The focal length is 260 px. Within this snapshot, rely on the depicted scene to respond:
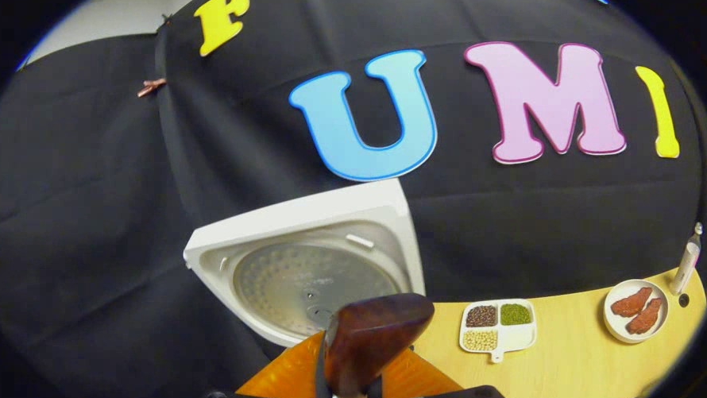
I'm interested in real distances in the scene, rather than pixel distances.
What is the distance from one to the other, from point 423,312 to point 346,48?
61.6 cm

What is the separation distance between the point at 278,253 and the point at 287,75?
531 millimetres

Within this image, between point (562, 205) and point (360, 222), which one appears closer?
point (360, 222)

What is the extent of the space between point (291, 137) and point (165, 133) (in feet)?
1.60

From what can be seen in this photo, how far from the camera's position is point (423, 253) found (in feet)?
1.96

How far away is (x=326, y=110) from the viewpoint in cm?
56.8

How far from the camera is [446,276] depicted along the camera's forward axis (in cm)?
59.6

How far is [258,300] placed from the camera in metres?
0.26

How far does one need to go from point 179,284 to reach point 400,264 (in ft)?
3.24

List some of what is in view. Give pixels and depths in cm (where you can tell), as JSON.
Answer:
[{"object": "small plate", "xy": [635, 311]}, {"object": "four-part grain dish", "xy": [497, 325], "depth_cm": 39.9}, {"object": "table", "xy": [575, 380]}]

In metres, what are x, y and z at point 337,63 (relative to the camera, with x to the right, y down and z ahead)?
(-0.035, -0.361, 0.520)

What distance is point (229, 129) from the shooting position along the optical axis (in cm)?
63.6

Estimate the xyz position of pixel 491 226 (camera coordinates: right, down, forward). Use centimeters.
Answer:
(31.7, 6.6, 52.2)

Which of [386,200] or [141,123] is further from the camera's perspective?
[141,123]

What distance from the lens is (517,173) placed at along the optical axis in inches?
18.27

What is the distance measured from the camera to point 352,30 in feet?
1.56

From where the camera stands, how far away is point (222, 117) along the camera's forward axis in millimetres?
628

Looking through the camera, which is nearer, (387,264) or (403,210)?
(403,210)
